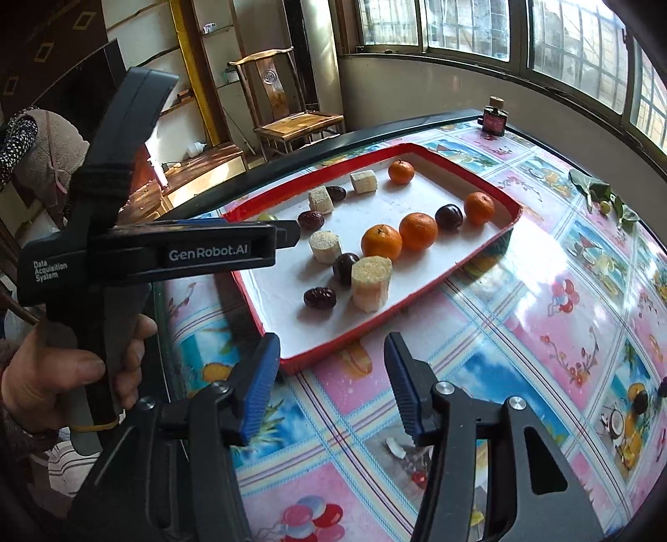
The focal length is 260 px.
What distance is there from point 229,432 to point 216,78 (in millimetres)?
2114

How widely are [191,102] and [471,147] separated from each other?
1.970m

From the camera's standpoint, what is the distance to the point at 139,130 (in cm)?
7.5

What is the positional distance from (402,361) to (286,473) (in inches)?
4.71

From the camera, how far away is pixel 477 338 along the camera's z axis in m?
0.179

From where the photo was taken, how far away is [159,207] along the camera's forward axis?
3.517ft

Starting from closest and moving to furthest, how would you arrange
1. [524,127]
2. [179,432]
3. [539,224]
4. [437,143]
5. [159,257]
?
[179,432] < [159,257] < [539,224] < [437,143] < [524,127]

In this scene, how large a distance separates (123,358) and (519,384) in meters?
0.273

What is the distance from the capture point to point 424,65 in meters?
1.062

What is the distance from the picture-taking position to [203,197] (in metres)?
0.367

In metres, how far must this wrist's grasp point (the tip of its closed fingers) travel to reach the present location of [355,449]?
0.082

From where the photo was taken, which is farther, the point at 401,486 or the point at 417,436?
the point at 401,486

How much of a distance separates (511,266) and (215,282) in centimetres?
30.7

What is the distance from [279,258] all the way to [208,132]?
6.497ft

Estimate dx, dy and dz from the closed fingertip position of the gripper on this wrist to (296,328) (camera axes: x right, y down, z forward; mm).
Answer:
(-30, 8, 79)

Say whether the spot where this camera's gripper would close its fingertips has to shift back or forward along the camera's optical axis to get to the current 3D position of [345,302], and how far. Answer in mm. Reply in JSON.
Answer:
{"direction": "forward", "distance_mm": 87}

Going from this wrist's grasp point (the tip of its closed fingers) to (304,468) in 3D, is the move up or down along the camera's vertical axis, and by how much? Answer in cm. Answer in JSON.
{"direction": "down", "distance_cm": 9.3}

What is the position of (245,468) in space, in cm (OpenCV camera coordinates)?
(-5.9, 13.4, 13.3)

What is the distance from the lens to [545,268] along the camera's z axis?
0.680 ft

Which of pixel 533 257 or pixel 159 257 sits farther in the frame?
pixel 533 257

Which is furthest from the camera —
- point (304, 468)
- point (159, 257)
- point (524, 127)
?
point (524, 127)

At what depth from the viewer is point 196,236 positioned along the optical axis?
9.6 centimetres

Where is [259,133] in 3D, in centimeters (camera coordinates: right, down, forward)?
(-45.3, -89.7, 140.5)

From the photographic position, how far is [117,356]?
100 mm

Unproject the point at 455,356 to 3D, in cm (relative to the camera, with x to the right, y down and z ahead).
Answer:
(9.6, 6.3, 17.4)

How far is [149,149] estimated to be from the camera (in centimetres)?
143.4

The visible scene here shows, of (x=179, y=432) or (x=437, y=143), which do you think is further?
(x=437, y=143)
